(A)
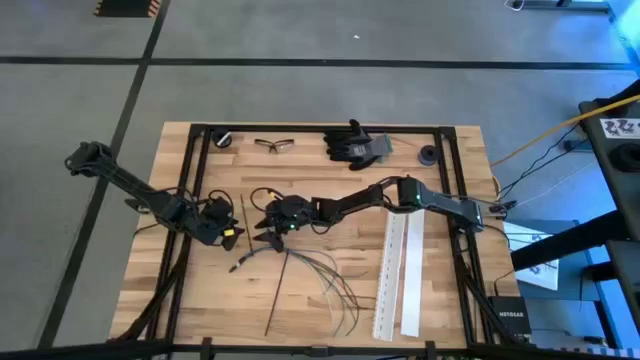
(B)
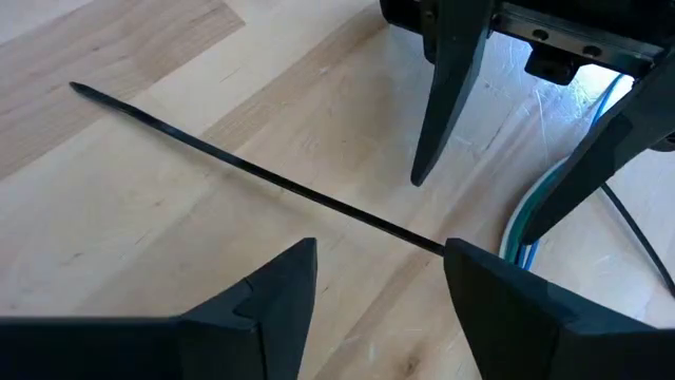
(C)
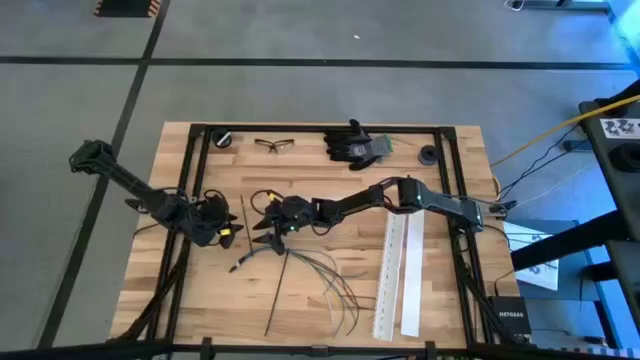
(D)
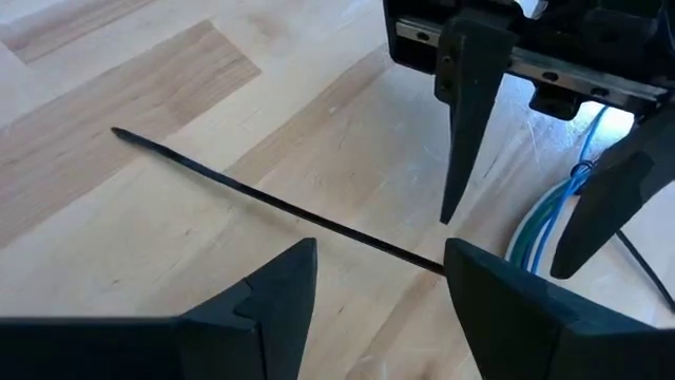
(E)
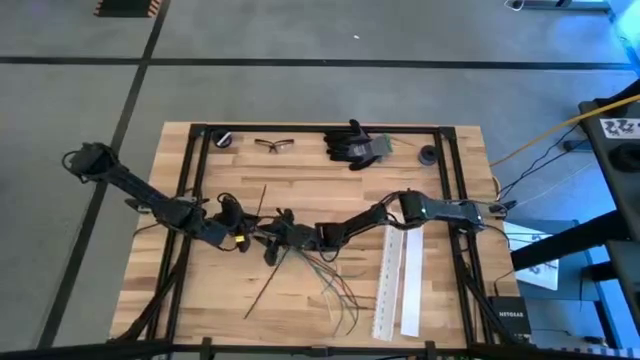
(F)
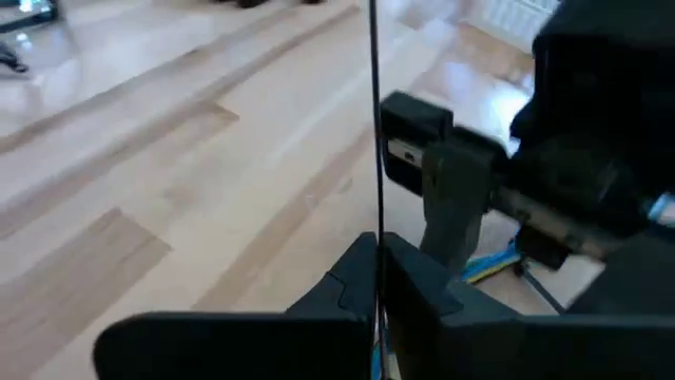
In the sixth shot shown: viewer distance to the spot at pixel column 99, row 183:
197 mm
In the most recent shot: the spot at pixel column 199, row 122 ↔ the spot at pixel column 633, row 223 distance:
244 mm
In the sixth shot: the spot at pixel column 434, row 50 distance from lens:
369 mm
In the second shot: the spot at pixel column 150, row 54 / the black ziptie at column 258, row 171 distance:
71 mm
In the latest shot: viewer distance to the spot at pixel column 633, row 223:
115 mm
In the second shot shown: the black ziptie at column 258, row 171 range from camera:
151 mm
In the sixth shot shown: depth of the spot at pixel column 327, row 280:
74 mm
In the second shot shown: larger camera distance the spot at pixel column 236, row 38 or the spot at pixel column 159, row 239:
The spot at pixel column 236, row 38
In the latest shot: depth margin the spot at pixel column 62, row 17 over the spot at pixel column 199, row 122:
51 mm
